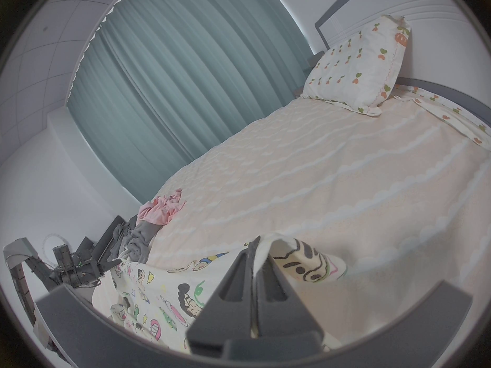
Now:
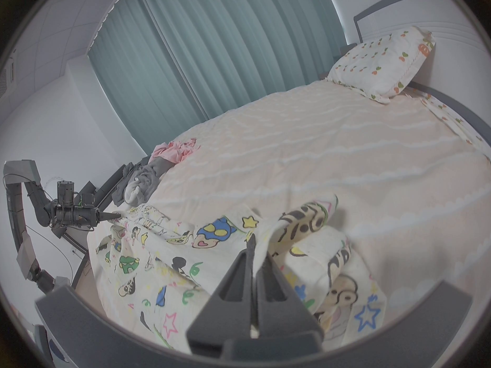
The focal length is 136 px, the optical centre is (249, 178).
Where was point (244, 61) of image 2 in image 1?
[217, 95]
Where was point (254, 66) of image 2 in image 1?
[228, 98]
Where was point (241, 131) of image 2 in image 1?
[224, 181]
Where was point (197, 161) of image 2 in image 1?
[183, 226]
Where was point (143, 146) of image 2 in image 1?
[135, 195]
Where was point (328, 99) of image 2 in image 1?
[311, 124]
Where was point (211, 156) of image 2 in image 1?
[196, 220]
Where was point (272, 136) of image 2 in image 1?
[258, 190]
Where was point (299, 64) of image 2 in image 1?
[272, 86]
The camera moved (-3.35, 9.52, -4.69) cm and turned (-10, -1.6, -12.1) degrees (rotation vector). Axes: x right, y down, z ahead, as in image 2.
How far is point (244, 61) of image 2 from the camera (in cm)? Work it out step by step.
Same point in image 1: (217, 95)
Lens distortion: too large to triangulate
Estimated depth ~ 107.3 cm
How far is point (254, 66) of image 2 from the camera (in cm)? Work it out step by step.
Same point in image 1: (228, 98)
Lens distortion: too large to triangulate
Estimated depth ~ 109.6 cm
